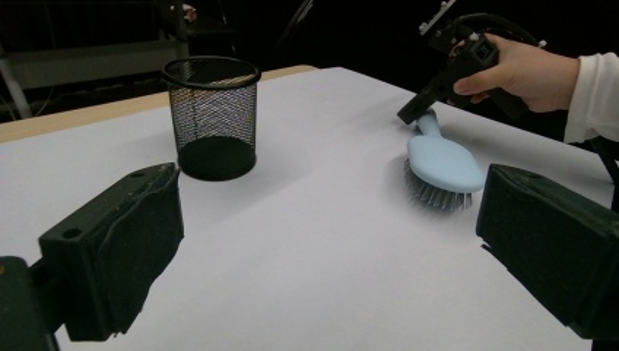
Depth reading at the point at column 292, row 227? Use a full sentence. The estimated depth of the point at column 292, row 227 from the camera is 27.6cm.
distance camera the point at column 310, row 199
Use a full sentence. In camera coordinates, the point at column 310, row 199 has a depth of 31.0cm.
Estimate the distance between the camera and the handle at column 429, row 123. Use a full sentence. The distance from the camera to the handle at column 429, row 123 is 43.6cm.
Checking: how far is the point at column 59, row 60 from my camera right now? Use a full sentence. The point at column 59, row 60 has a depth from the camera of 133.6cm.
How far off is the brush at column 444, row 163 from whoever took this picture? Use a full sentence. The scene depth at the brush at column 444, row 163 is 32.2cm.
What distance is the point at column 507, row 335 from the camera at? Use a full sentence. Looking through the camera, the point at column 507, row 335 is about 21.3cm away.
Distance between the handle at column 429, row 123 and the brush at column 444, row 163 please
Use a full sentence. The vector from the handle at column 429, row 123 to the brush at column 444, row 163 has a length of 13.1cm.
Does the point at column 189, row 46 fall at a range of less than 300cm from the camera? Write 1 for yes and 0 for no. 1
